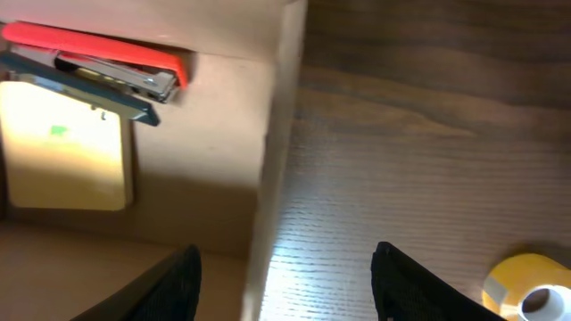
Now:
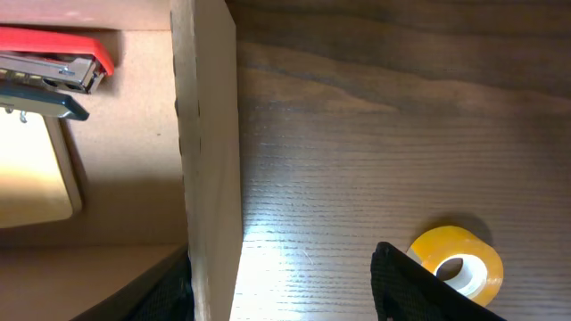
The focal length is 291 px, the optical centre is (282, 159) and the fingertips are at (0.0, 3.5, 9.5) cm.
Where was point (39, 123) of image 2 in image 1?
[115, 122]
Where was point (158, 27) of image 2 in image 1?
[232, 53]
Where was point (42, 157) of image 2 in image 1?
[109, 149]
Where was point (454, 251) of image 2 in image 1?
[540, 281]
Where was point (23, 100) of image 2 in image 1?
[111, 102]
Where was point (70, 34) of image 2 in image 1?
[157, 50]
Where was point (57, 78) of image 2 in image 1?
[141, 86]
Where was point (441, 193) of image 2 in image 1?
[523, 220]
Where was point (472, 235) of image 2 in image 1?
[559, 265]
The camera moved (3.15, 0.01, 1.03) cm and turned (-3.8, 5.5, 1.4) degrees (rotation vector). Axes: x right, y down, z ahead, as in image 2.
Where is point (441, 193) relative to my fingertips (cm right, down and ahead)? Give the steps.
Match in image 1: (523, 220)
Lens distortion: small
With the camera's turn undone = (523, 220) rotated by (3.8, -5.5, -1.4) degrees = (478, 191)
Parallax in x = 478 − 441 = 37 px
Pixels from centre = 478 − 282 = 196 px
Depth = (focal length × move right − pixels from centre × move ahead) / parallax = (291 × 3.15 − 196 × 1.03) / 37 = (916.65 − 201.88) / 37 = 714.77 / 37 = 19.3 cm
Right of the camera = (x − centre x) × depth / focal length = (441 − 282) × 19.3 / 291 = 10.5 cm
Down from the camera = (y − centre y) × depth / focal length = (193 − 159) × 19.3 / 291 = 2.3 cm
Offset = (right, down, depth) − fingertips = (10.5, 2.3, 19.3) − (0.0, 3.5, 9.5) = (10.5, -1.2, 9.8) cm
Between the fingers? no
